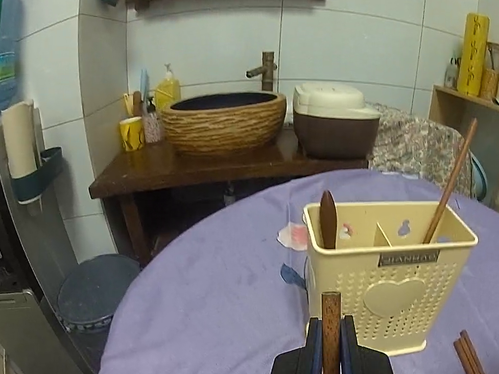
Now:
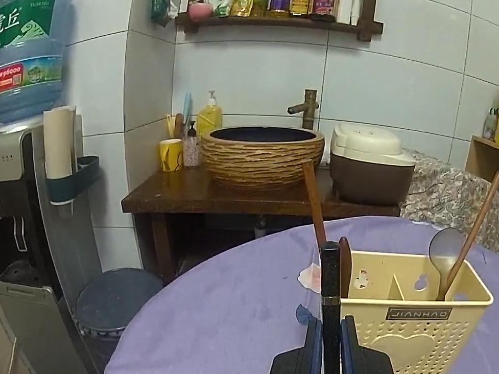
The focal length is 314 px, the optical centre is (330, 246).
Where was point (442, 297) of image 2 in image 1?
[427, 241]
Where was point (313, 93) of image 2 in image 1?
[270, 55]
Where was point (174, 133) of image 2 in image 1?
[133, 111]
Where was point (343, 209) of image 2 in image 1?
[311, 166]
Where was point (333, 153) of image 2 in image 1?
[297, 111]
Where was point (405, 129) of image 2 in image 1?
[365, 82]
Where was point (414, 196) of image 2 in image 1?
[380, 147]
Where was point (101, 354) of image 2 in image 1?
[91, 348]
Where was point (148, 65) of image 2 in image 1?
[101, 47]
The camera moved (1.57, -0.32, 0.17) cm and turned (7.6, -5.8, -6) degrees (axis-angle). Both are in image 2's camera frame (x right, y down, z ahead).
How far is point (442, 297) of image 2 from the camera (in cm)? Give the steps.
In image 1: (427, 241)
Lens distortion: too large to triangulate
Depth by eye: about 28.3 cm
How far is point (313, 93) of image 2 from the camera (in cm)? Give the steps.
In image 1: (270, 55)
Lens distortion: too large to triangulate
Depth by eye: about 101.0 cm
